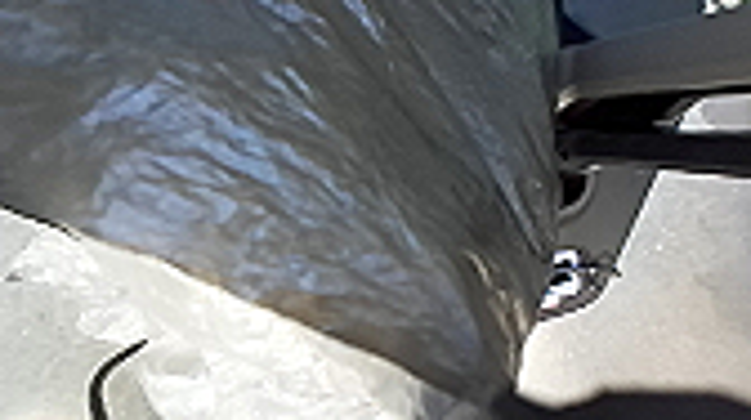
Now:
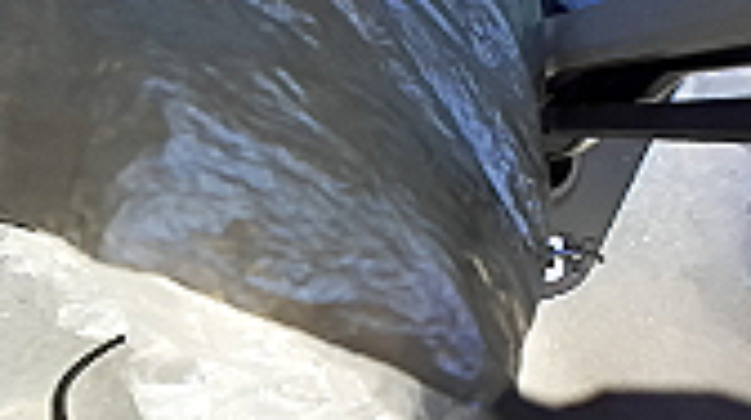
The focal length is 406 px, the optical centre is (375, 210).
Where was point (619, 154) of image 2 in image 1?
[633, 170]
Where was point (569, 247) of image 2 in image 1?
[586, 264]
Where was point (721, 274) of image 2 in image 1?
[736, 281]
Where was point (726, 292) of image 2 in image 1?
[741, 300]
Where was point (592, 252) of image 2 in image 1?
[608, 266]
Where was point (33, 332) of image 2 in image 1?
[51, 349]
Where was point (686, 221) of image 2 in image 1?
[699, 228]
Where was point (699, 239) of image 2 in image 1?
[713, 246]
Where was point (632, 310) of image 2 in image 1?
[646, 319]
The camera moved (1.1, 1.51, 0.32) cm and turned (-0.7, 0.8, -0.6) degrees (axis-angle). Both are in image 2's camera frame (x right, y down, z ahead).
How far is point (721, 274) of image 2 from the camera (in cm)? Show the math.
Match in image 1: (736, 281)
Lens distortion: small
Without the rotation = (736, 281) rotated by (0.7, -0.8, 0.6) degrees = (725, 279)
Shift in y = 279 - 274 = 5 px, too small to triangulate
Estimated depth ~ 120.8 cm
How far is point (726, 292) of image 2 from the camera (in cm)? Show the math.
Match in image 1: (741, 300)
Lens distortion: small
Without the rotation = (741, 300) rotated by (0.7, -0.8, 0.6) degrees = (729, 297)
Shift in y = 297 - 292 = 5 px, too small to triangulate
Estimated depth ~ 122.7 cm
